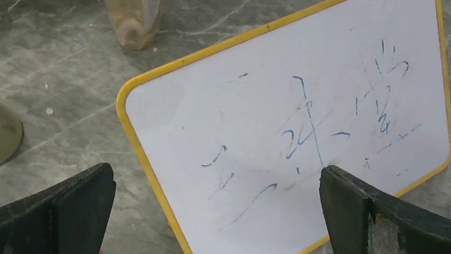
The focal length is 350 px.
**Question:** What is the depth value of the whiteboard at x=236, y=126? No need to be exact.
**Answer:** About 11 in

